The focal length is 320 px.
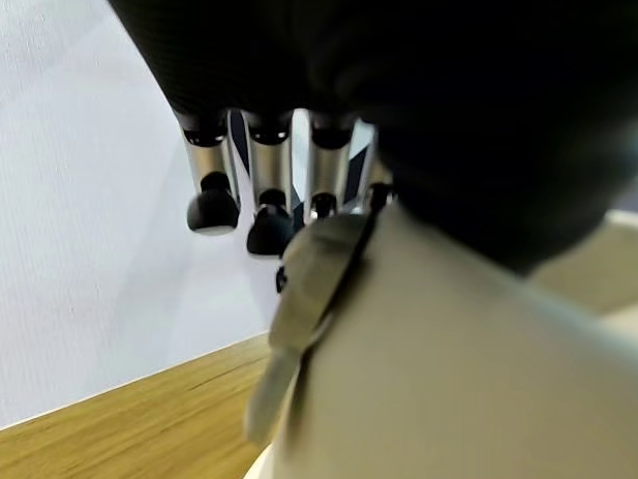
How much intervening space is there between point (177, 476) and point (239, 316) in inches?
3.14

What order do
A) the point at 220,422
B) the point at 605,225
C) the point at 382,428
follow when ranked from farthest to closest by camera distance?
the point at 605,225 > the point at 220,422 > the point at 382,428

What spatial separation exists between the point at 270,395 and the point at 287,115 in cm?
8.6

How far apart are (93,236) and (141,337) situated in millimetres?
48

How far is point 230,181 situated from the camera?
12.1 centimetres

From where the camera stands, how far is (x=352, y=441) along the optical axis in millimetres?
66

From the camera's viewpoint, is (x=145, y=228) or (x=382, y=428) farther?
(x=145, y=228)

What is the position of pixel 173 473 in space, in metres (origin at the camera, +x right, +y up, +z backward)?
(-0.037, -0.059, -0.078)

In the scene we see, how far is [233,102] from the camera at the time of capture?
0.075 metres

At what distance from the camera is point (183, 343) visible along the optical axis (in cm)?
13.3

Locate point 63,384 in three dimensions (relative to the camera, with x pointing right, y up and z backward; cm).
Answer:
(-8.4, -4.8, -10.4)

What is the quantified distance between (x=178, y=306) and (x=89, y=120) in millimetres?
107

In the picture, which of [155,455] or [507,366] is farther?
[155,455]

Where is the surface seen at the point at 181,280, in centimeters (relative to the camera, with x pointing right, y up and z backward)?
(-6.3, -1.9, -14.8)

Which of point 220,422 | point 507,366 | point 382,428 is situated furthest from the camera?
point 220,422

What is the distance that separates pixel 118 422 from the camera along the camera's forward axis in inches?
3.19

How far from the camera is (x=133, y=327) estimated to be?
126 millimetres

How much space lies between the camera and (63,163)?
147 millimetres

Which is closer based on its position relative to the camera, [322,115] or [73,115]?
[322,115]

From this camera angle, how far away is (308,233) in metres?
0.087

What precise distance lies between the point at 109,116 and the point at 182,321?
0.118 meters

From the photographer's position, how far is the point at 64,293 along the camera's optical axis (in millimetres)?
119
